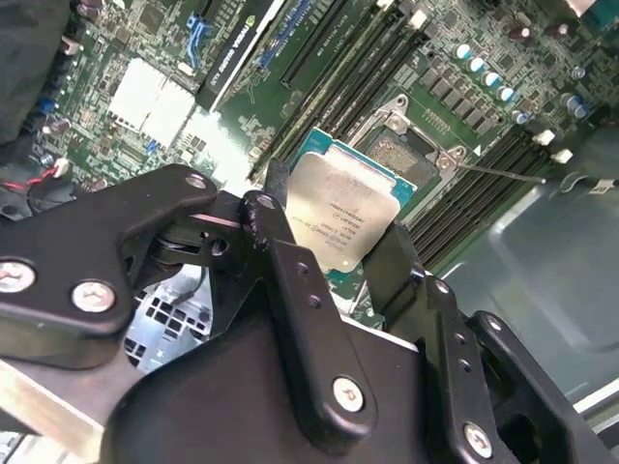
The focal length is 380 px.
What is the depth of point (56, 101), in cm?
25.6
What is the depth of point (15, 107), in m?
0.22
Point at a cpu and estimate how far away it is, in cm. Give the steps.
Pixel: (338, 217)
Edges: (288, 179), (381, 235)
Apparent size = √((381 − 288)² + (235 − 179)²) = 109 px
True size ≈ 4.1 cm
Depth = focal length × true size / apparent size = 380 × 4.1 / 109 = 14.3 cm
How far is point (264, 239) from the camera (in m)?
0.09
